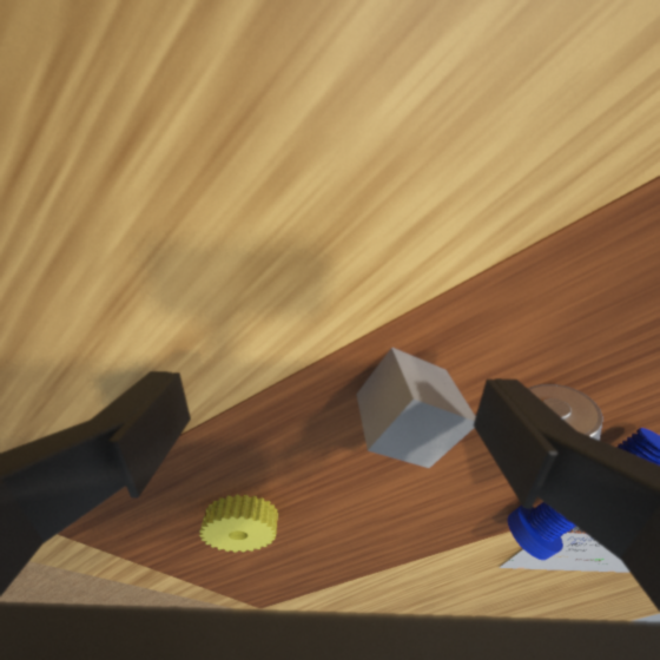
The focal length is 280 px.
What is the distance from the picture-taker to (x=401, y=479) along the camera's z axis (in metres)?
0.190

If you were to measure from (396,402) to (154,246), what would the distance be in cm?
10.8

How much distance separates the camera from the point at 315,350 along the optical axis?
13.2 cm

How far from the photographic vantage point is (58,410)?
14.1 centimetres

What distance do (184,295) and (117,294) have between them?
0.084ft

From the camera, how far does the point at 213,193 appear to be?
9.5cm

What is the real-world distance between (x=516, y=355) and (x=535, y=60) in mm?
111

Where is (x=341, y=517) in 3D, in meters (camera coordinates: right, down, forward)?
(0.008, 0.141, 0.212)

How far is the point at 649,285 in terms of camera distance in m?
0.122

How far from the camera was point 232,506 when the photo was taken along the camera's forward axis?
183 mm

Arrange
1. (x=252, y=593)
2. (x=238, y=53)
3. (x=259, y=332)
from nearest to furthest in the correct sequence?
1. (x=238, y=53)
2. (x=259, y=332)
3. (x=252, y=593)

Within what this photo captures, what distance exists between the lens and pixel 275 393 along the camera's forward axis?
0.465ft

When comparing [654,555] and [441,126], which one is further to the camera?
[441,126]

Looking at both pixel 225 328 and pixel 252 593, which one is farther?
pixel 252 593

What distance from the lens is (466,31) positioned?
3.06 inches

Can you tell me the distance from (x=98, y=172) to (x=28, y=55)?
2.8 cm

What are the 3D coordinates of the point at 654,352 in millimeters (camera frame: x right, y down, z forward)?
(164, 12, 143)
